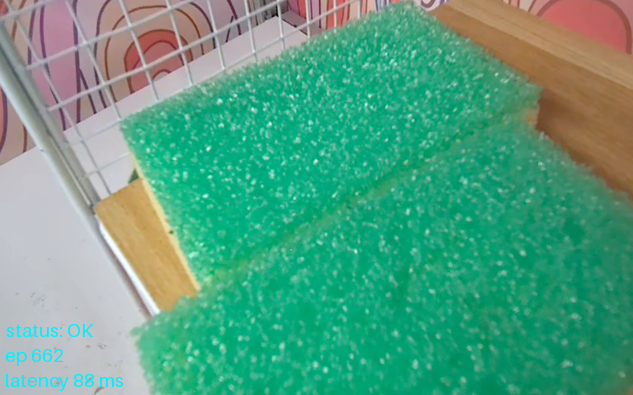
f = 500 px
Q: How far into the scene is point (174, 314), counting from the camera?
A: 11.3 centimeters
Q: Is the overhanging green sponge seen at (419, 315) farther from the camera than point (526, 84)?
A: no
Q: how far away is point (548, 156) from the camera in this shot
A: 13.2 centimeters
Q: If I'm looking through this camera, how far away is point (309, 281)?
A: 11.5 centimeters
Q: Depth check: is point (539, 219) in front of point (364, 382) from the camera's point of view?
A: no
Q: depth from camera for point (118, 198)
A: 16.9 centimeters
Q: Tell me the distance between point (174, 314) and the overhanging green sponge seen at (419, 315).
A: 5.4 centimeters
